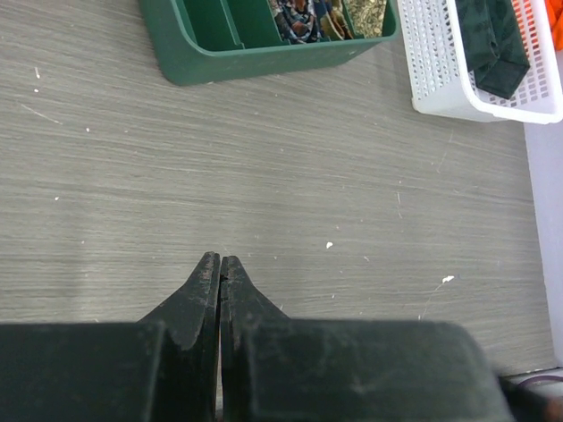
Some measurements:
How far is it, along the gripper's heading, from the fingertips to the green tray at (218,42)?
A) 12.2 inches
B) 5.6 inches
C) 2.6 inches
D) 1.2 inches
A
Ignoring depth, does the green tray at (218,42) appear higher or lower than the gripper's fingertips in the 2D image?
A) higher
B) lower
A
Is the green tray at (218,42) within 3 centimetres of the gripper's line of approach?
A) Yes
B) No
B
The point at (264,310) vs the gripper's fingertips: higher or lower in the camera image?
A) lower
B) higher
A
